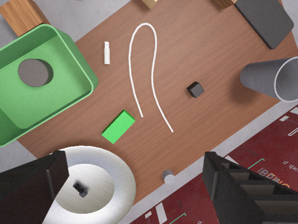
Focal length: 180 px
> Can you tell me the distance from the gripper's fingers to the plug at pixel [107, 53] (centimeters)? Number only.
29.5
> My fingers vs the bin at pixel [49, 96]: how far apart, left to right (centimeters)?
left 20.3
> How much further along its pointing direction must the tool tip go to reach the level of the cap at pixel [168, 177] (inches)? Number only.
10.8
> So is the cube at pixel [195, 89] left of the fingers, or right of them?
right
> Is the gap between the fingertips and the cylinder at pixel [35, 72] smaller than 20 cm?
no
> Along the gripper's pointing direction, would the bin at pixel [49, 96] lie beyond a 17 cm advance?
yes
